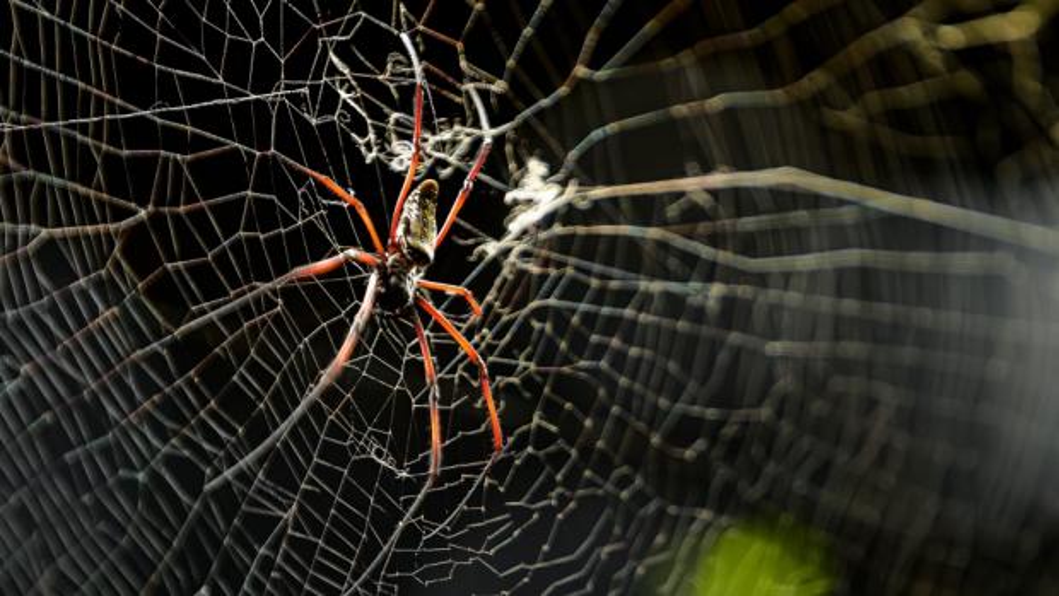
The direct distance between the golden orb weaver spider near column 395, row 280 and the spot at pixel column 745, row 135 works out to 10 cm.
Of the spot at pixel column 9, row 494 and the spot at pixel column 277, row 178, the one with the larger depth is the spot at pixel column 277, row 178.
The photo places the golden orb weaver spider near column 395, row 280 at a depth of 23 cm.
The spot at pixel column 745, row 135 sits 27 cm from the camera.
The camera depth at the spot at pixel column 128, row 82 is 21 cm.
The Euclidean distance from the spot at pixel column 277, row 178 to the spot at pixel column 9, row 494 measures 8 cm.
